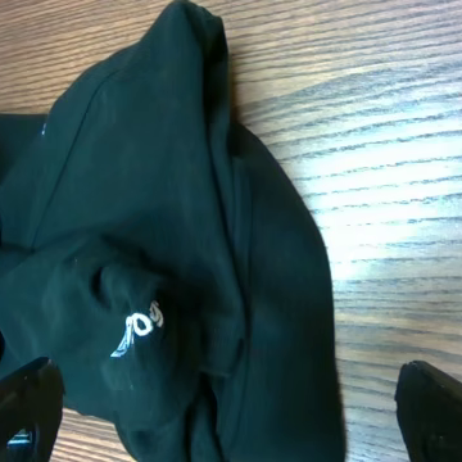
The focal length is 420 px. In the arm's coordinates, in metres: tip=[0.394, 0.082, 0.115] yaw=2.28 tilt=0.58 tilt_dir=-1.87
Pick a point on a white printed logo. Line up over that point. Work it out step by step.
White printed logo: pixel (143, 322)
Spot straight below the gripper: (305, 315)
Gap right in the picture ≈ -0.055 m
Gap up in the picture ≈ 0.002 m
Picture right, in the arm's axes = (cos(yaw), sin(yaw)) = (cos(2.28), sin(2.28)) = (-0.651, 0.759)
Picture up, in the arm's axes = (-sin(yaw), cos(yaw)) = (-0.759, -0.651)
Move = gap right × picture right + gap up × picture up = -0.055 × (-0.651, 0.759) + 0.002 × (-0.759, -0.651) = (0.034, -0.043) m
New position = tip + move = (0.394, 0.082) + (0.034, -0.043) = (0.428, 0.039) m
Length of the move = √(0.034² + (-0.043)²) = 0.055 m
Lined up to begin with (within 0.02 m)? 0.055 ≥ 0.02, so no
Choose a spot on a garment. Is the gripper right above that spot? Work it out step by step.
Garment: pixel (105, 180)
Spot straight below the gripper: (305, 315)
Gap right in the picture ≈ -0.096 m
Gap up in the picture ≈ 0.065 m
Picture right, in the arm's axes = (cos(yaw), sin(yaw)) = (cos(2.28), sin(2.28)) = (-0.651, 0.759)
Picture up, in the arm's axes = (-sin(yaw), cos(yaw)) = (-0.759, -0.651)
Move = gap right × picture right + gap up × picture up = -0.096 × (-0.651, 0.759) + 0.065 × (-0.759, -0.651) = (0.013, -0.115) m
New position = tip + move = (0.394, 0.082) + (0.013, -0.115) = (0.407, -0.033) m
Length of the move = √(0.013² + (-0.115)²) = 0.116 m
Lined up (within 0.02 m)? 0.116 ≥ 0.02, so no
